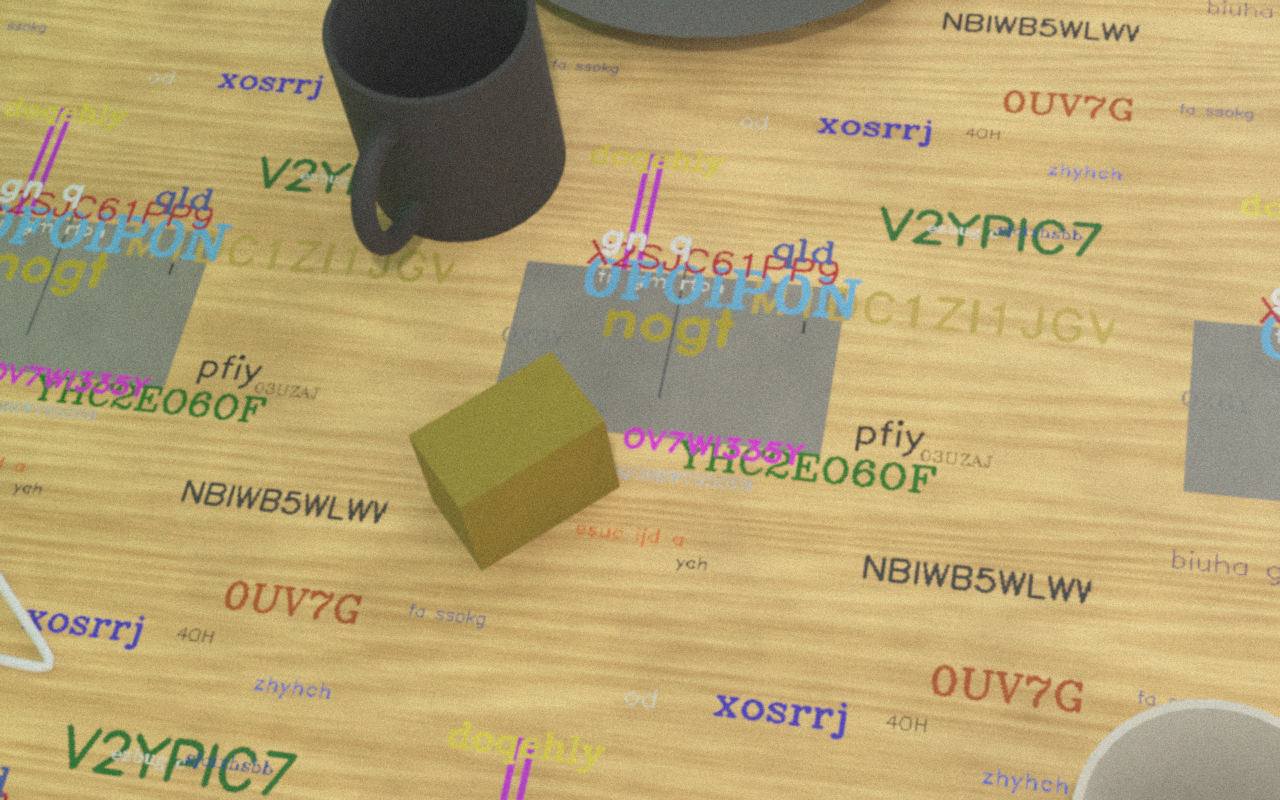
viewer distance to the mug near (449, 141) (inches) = 33.9
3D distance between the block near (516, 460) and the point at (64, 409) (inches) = 8.3
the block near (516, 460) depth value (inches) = 31.4
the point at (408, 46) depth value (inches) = 36.5
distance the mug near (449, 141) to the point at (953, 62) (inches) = 8.9
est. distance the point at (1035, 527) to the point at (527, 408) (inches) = 7.6
